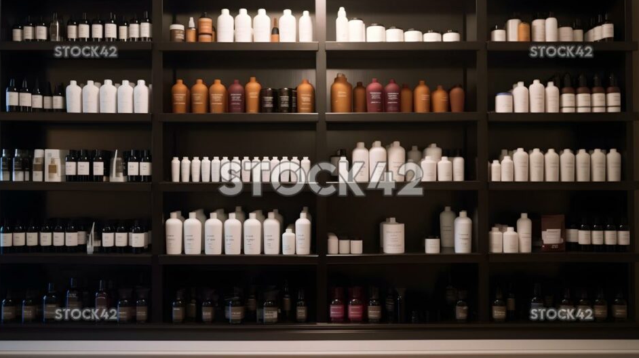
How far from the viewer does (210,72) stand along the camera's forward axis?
121 inches

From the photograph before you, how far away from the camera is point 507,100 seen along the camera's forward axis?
2740 mm

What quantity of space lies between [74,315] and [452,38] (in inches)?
98.0

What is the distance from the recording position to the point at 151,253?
2.74 m

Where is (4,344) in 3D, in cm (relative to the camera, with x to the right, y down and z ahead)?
(-158, 83, 263)

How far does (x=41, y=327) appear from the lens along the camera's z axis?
271 centimetres

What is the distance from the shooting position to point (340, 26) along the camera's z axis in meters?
2.78

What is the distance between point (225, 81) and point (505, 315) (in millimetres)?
2017

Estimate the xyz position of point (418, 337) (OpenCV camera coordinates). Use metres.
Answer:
(0.51, 0.82, 2.70)

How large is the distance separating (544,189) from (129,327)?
2257 mm

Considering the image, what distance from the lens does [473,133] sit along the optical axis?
110 inches

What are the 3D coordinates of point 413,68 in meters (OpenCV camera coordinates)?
(0.55, -0.65, 3.05)

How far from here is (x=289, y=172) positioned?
2756mm

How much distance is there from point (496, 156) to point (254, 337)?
1701 mm

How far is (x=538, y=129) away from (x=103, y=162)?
2.44 metres

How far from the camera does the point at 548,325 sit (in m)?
2.71

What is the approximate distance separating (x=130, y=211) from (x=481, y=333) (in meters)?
2.07

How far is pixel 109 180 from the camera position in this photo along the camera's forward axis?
2.80 metres
